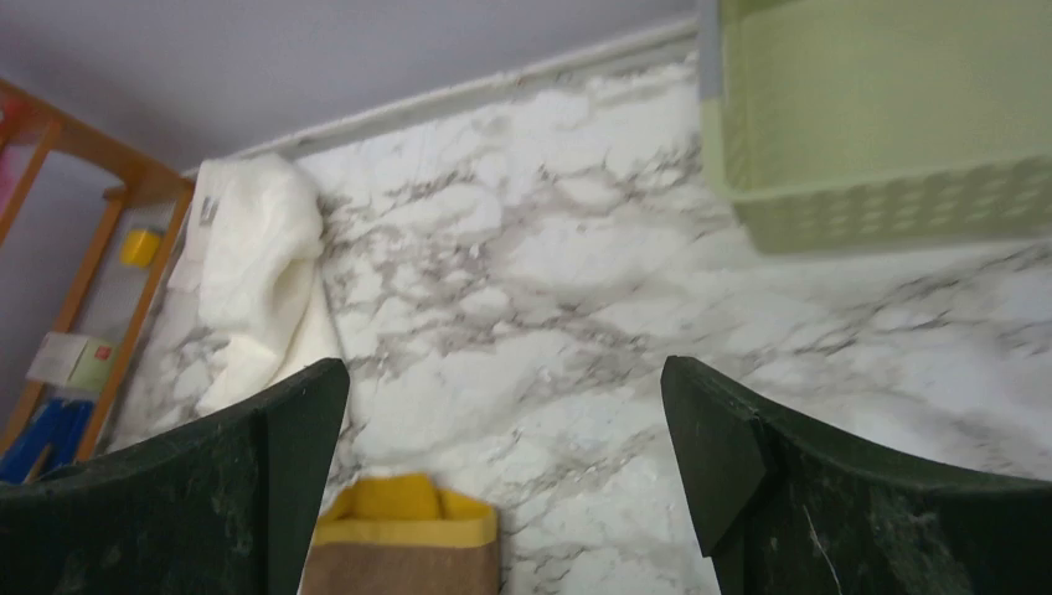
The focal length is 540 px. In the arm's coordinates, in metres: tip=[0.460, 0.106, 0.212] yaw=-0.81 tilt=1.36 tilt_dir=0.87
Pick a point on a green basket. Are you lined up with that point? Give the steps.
Green basket: at (878, 98)
Going straight down, the gripper lands at: (672, 464)
Error right in the image ≈ 0.154 m
Error up in the image ≈ 0.198 m
Image right, in the arm's axes = (cos(yaw), sin(yaw)) = (cos(-0.81), sin(-0.81)) = (0.689, -0.724)
Image up, in the arm's axes = (-sin(yaw), cos(yaw)) = (0.724, 0.689)
Move = error right * image right + error up * image up = 0.154 * (0.689, -0.724) + 0.198 * (0.724, 0.689) = (0.249, 0.025) m
Goal = tip + move = (0.460, 0.106) + (0.249, 0.025) = (0.709, 0.131) m
Distance to move = sqrt(0.249^2 + 0.025^2) = 0.250 m
Lined up (within 0.02 m)? 0.250 >= 0.02, so no
